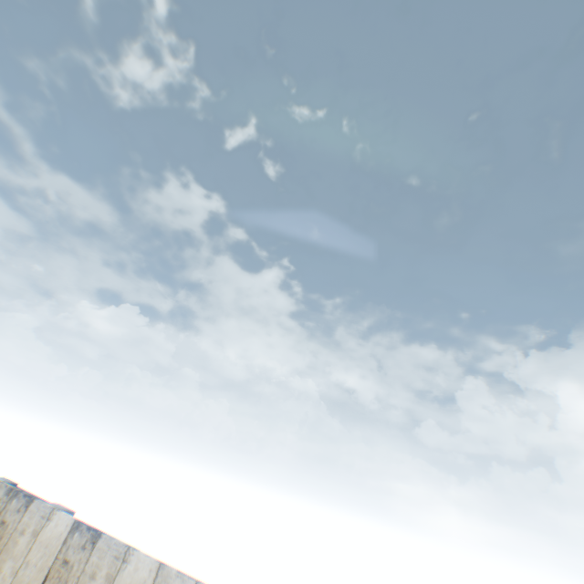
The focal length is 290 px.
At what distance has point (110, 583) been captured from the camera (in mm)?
7609

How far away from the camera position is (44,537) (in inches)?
357

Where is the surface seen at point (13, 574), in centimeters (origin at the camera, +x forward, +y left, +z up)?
(870, 831, -842)

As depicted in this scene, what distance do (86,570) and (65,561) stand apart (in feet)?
3.06

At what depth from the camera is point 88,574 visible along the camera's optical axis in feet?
26.1

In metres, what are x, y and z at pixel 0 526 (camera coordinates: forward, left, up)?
(9.88, 9.87, -7.95)

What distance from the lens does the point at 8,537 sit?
9.53 metres

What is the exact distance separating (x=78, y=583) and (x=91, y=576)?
1.32ft

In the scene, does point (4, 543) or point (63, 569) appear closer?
point (63, 569)

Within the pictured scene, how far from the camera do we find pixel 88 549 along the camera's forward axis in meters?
8.34

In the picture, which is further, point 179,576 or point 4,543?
point 4,543

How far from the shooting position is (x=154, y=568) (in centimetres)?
745

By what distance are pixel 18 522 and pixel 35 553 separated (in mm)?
1601

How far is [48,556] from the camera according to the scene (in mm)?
8656

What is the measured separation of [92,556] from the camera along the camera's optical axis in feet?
26.9

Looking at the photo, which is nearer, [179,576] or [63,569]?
[179,576]

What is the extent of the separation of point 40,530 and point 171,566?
525 centimetres

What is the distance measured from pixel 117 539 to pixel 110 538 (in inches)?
8.5

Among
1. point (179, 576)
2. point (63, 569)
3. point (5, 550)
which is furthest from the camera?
point (5, 550)

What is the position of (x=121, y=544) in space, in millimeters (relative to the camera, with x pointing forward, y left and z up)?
(8117, 4731, -7014)

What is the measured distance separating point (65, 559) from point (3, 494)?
15.3ft

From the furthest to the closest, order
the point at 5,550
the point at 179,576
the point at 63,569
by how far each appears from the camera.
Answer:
the point at 5,550, the point at 63,569, the point at 179,576

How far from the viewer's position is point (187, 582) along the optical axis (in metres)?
7.02
